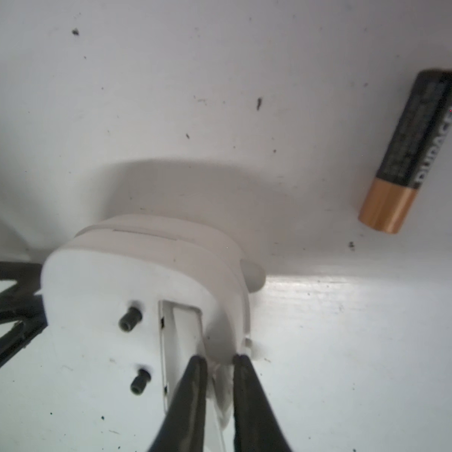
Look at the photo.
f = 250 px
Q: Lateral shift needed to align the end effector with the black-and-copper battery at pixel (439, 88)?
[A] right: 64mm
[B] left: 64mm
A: A
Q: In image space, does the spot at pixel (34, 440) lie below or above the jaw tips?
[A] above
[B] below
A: B
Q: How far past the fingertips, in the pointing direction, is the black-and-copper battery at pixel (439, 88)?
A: 19mm
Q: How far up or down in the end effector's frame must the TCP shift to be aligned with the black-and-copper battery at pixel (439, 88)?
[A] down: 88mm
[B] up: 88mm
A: B
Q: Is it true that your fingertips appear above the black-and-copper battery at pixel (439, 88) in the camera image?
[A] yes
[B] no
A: B
